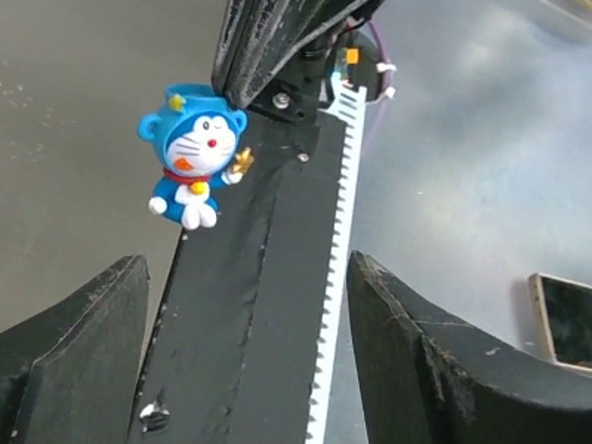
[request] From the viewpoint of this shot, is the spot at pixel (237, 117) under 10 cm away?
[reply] No
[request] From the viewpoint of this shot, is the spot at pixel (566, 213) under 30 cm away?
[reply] No
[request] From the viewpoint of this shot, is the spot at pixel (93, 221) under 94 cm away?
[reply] Yes
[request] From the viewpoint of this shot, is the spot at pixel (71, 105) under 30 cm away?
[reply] No
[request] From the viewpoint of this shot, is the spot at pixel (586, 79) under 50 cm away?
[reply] No
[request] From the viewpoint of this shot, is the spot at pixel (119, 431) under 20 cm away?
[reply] Yes
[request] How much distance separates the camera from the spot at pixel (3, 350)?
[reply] 8.4 cm
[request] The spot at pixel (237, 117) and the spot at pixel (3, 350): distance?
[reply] 11.6 cm
